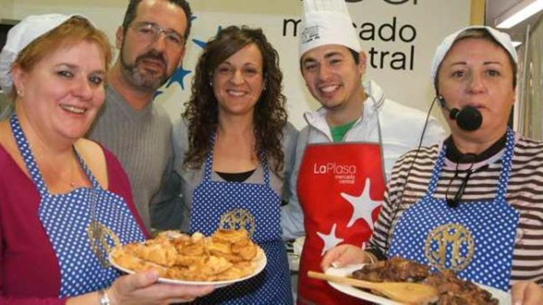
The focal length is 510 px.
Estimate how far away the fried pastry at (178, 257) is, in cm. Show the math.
Endpoints: (110, 258), (264, 254)
Real size: about 37.1 cm
Apparent size = sqrt((264 - 110)^2 + (258 - 254)^2) = 154 px
Depth = focal length * real size / apparent size = 510 * 37.1 / 154 = 122.9 cm
